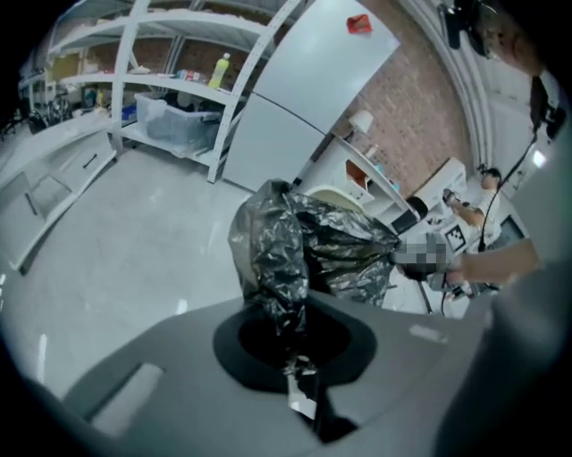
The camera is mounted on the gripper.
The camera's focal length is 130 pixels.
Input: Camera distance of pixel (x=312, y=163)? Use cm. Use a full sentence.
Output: In camera coordinates, pixel (x=312, y=163) has a depth of 151.2cm.
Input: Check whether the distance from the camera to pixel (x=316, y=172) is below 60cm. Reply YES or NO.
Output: NO
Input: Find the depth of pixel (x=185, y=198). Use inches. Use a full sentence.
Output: From where the picture was taken, pixel (x=185, y=198) is about 30.1in away.
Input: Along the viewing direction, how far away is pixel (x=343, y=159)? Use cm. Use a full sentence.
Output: The z-distance from the camera to pixel (x=343, y=159) is 98.2cm.
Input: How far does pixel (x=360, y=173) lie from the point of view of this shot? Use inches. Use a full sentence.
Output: The depth of pixel (x=360, y=173) is 45.5in.
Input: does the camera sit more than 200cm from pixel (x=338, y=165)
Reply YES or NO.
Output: NO
